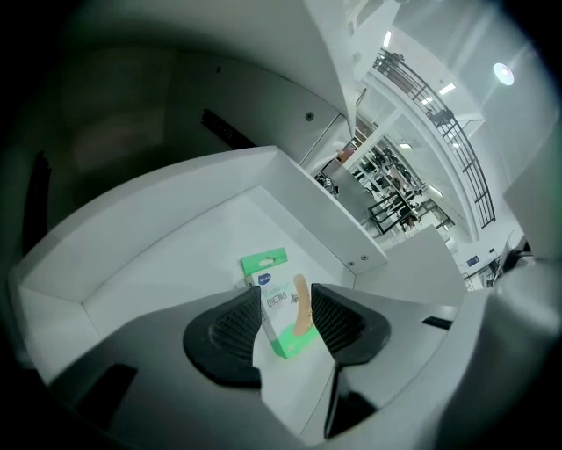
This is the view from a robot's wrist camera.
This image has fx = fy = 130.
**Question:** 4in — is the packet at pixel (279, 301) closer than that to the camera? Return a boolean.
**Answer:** false

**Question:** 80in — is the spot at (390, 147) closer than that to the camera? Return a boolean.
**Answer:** false

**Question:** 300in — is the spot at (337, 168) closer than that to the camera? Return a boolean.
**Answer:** true

